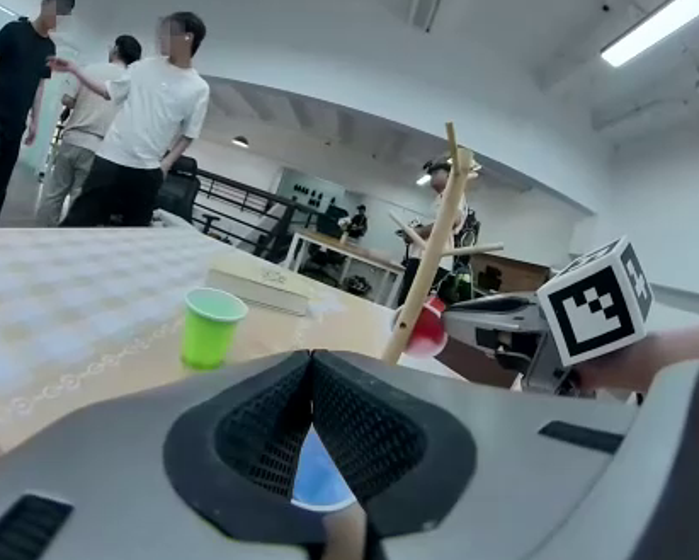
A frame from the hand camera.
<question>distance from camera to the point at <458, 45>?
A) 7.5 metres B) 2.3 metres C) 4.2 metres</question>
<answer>B)</answer>
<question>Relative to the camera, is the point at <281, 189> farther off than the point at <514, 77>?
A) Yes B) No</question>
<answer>A)</answer>
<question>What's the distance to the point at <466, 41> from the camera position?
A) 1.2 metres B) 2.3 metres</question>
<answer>B)</answer>
